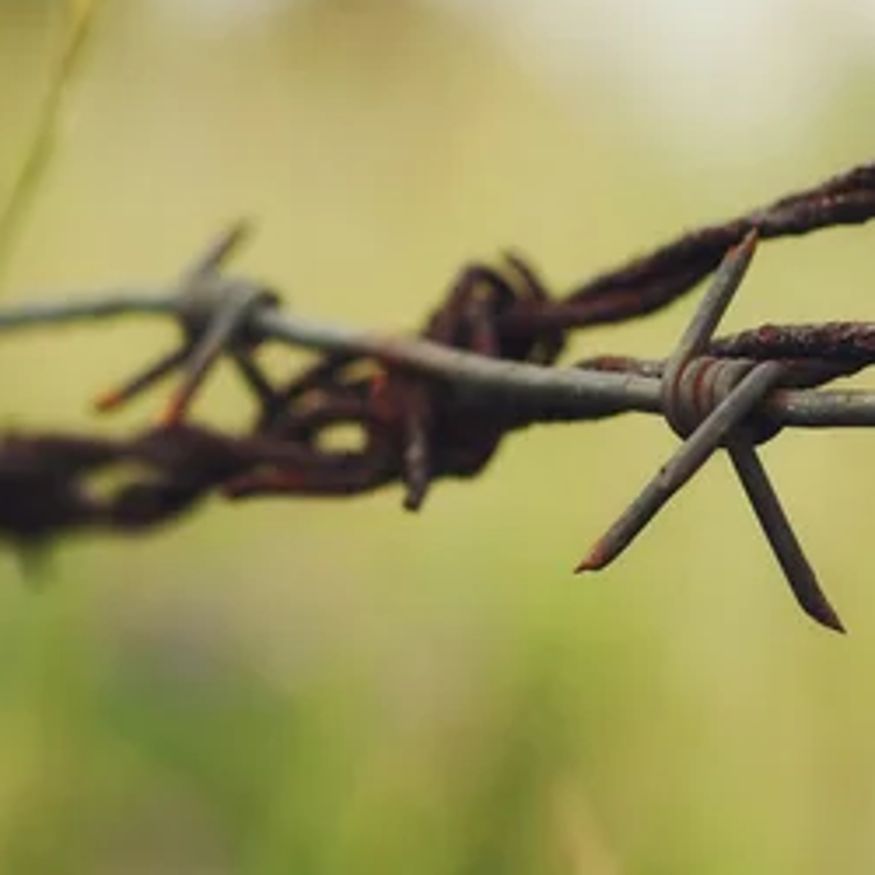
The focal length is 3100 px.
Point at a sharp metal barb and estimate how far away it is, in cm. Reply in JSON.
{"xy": [684, 467], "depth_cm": 23.2}
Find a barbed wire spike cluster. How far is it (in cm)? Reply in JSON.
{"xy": [719, 428], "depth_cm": 23.5}
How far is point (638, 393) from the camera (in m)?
0.246
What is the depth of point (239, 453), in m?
0.299
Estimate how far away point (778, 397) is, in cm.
23.8
